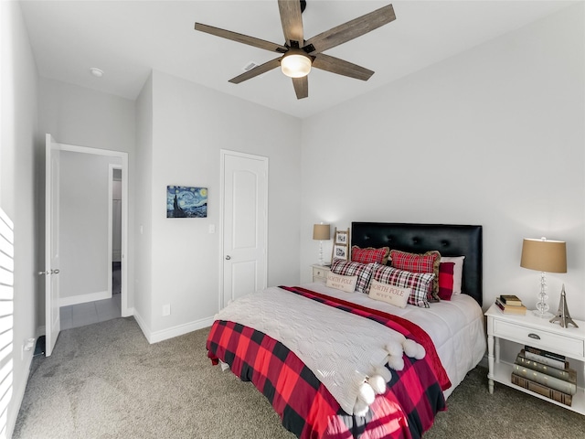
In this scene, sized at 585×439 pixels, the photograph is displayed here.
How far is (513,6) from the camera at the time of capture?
2.14 metres

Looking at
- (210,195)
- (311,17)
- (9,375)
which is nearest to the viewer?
(9,375)

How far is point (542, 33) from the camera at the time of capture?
2264 mm

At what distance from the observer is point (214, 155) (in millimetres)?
3504

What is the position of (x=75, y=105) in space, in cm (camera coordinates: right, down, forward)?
(-269, -141, 338)

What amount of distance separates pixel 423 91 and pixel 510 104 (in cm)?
86

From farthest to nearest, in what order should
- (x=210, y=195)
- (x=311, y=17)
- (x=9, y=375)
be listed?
(x=210, y=195)
(x=311, y=17)
(x=9, y=375)

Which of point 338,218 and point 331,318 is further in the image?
point 338,218

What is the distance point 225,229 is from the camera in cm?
364

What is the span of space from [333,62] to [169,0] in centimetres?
133

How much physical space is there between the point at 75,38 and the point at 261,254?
10.1 ft

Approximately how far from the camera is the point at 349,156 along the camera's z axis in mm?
3830

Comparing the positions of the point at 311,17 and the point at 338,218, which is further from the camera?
the point at 338,218

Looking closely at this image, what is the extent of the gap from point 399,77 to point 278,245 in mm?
2761

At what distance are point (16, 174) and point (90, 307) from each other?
2878mm

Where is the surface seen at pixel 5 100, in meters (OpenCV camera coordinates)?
(-1.85, -0.77, 1.76)

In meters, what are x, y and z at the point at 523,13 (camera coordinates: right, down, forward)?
(1.87, -1.67, 2.21)

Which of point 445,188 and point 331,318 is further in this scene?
point 445,188

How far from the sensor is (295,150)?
4.48 m

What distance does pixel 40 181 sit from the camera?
3.14m

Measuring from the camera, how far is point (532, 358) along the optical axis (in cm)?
207

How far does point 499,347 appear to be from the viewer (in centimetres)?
247

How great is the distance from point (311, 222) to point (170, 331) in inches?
96.3
